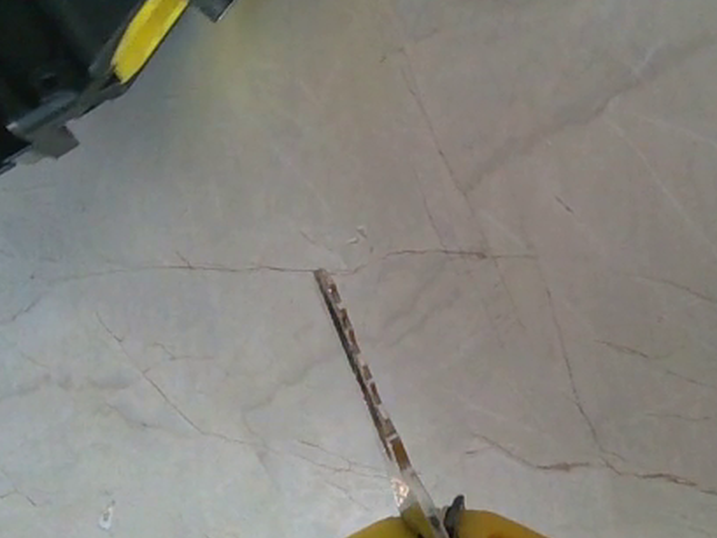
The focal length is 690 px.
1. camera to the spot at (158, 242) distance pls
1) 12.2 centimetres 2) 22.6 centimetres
2
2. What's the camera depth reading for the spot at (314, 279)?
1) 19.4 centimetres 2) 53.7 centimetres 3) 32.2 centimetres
1
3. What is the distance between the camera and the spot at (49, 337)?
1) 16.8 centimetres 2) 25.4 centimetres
2
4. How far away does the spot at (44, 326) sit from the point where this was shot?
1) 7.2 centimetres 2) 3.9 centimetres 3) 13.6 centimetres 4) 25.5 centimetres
4
